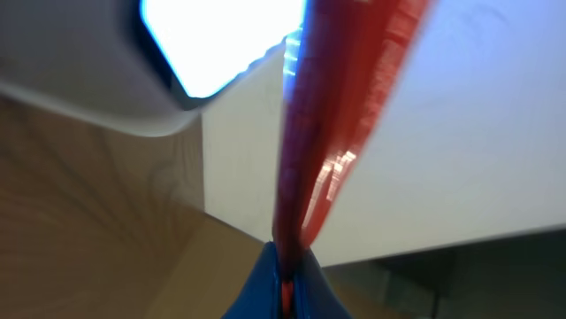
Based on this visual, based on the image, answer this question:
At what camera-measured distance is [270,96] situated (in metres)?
0.29

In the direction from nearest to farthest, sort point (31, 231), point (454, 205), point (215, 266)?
1. point (31, 231)
2. point (454, 205)
3. point (215, 266)

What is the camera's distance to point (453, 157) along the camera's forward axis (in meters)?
0.24

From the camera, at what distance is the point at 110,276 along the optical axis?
1.140 feet

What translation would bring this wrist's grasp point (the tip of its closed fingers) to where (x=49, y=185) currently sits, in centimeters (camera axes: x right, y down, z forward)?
(-12.9, -2.0, 6.5)

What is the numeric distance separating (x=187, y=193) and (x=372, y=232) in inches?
13.00

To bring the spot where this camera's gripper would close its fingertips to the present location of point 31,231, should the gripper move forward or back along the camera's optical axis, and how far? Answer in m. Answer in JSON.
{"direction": "forward", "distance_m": 0.069}

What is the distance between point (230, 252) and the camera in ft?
2.60

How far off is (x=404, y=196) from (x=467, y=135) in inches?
4.96

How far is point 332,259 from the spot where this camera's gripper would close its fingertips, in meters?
0.61

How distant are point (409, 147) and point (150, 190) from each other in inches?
10.90

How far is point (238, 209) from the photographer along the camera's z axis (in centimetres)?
66.9

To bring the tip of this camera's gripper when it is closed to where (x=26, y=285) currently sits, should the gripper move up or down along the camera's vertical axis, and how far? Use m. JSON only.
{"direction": "down", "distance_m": 0.049}

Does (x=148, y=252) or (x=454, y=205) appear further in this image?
(x=148, y=252)

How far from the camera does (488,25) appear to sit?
0.482 ft

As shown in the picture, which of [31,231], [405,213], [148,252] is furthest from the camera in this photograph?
[148,252]

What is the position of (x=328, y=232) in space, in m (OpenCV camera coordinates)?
(0.088, 0.135, 0.523)

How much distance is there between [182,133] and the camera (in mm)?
331

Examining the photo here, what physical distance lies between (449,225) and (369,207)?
94mm

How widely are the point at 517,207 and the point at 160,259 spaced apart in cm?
60.2

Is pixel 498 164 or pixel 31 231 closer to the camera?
pixel 31 231

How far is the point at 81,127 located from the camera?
0.16m

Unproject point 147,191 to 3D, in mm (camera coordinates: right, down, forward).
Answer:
(-147, 37, 317)

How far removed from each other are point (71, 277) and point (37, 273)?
0.199 feet

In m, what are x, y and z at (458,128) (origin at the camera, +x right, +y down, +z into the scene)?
(0.131, -0.022, 0.210)

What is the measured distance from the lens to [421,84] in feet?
0.64
